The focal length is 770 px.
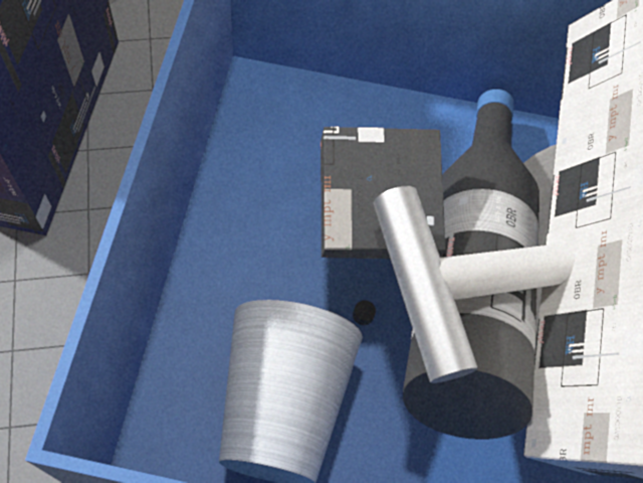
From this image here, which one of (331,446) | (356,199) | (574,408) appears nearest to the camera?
(574,408)

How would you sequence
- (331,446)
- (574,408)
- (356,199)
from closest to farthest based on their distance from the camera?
(574,408)
(356,199)
(331,446)

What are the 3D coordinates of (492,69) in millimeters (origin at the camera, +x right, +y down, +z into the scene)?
(143, -143, 648)

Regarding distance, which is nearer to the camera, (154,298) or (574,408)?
(574,408)

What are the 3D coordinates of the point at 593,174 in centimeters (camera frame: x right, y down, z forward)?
(16.9, -4.2, 48.6)

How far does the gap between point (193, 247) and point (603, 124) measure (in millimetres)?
313

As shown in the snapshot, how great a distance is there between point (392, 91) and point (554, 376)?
32.2 cm

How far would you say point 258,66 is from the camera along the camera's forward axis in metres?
0.689

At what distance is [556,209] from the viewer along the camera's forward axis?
0.505 meters

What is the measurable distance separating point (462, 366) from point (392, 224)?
8.9cm

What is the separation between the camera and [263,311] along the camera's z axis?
19.79 inches

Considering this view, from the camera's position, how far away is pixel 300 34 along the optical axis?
2.134ft

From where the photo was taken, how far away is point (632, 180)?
1.495 ft

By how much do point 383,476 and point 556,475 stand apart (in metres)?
0.124

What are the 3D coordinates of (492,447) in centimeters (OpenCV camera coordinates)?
(12.4, 14.9, 56.1)

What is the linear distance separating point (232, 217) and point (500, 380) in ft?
0.895

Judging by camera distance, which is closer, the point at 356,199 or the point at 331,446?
the point at 356,199

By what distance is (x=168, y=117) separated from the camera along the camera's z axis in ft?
1.630

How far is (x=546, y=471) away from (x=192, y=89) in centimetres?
37.4

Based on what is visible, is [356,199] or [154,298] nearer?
[356,199]

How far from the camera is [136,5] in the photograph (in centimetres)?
71.3

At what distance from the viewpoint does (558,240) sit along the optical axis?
49.4 centimetres

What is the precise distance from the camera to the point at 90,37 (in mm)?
619
